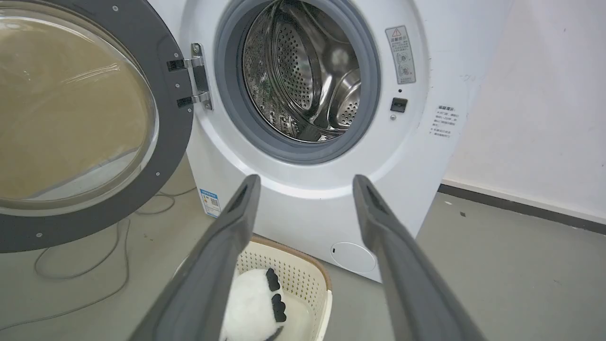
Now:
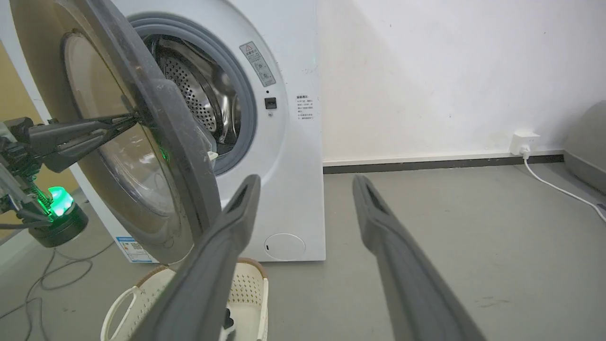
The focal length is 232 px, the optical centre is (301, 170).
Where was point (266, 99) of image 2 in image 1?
[394, 99]
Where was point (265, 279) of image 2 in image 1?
[328, 288]
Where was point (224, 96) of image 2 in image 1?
[329, 76]
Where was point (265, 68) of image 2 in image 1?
[409, 62]
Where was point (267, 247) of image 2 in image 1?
[333, 250]
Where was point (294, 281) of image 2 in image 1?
[351, 293]
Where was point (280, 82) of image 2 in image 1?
[423, 84]
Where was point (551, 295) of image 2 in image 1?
out of view
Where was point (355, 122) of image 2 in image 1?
[469, 137]
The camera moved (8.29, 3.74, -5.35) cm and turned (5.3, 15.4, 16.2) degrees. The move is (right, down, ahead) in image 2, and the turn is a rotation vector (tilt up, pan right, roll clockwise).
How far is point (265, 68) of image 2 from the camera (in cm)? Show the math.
Same point in image 1: (409, 62)
Lens distortion: small
Without the rotation = (409, 62) rotated by (-5.3, -15.4, -16.2) degrees = (311, 78)
Disparity in x = 311 - 265 = 46 px
Pixels from centre = 311 - 301 = 10 px
Depth = (focal length · move right - pixels from centre · move ahead) / disparity = (232 · 8.29 - 10 · (-5.35)) / 46 = (1923.28 - (-53.5)) / 46 = 1976.78 / 46 = 43.0 cm
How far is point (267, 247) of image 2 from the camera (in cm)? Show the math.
Same point in image 1: (333, 250)
Lens distortion: small
Without the rotation = (333, 250) rotated by (-5.3, -15.4, -16.2) degrees = (296, 270)
Disparity in x = 296 - 267 = 29 px
Pixels from centre = 296 - 301 = -5 px
Depth = (focal length · move right - pixels from centre · move ahead) / disparity = (232 · 8.29 - (-5) · (-5.35)) / 29 = (1923.28 - 26.75) / 29 = 1896.53 / 29 = 65.4 cm
